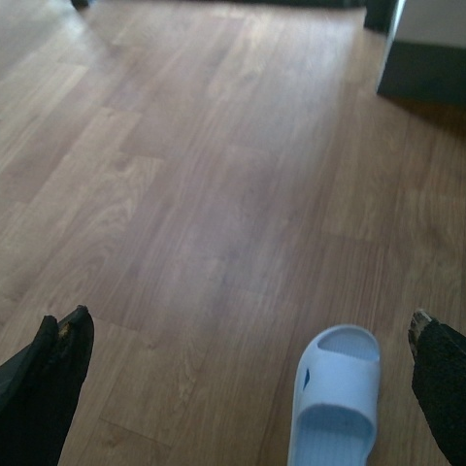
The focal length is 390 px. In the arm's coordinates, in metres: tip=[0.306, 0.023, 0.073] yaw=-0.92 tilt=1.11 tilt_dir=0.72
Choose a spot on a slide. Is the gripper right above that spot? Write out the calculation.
Slide: pixel (339, 393)
Going straight down, the gripper lands at: (256, 455)
Gap right in the image ~ 0.088 m
Gap up in the image ~ 0.050 m
Image right, in the arm's axes = (cos(yaw), sin(yaw)) = (cos(-0.92), sin(-0.92)) = (0.606, -0.796)
Image up, in the arm's axes = (-sin(yaw), cos(yaw)) = (0.796, 0.606)
Move = gap right * image right + gap up * image up = 0.088 * (0.606, -0.796) + 0.050 * (0.796, 0.606) = (0.093, -0.040) m
Target = tip + move = (0.306, 0.023) + (0.093, -0.040) = (0.399, -0.017) m
Length of the move = sqrt(0.093**2 + (-0.040)**2) = 0.101 m
Lined up (within 0.02 m)? 0.101 >= 0.02, so no
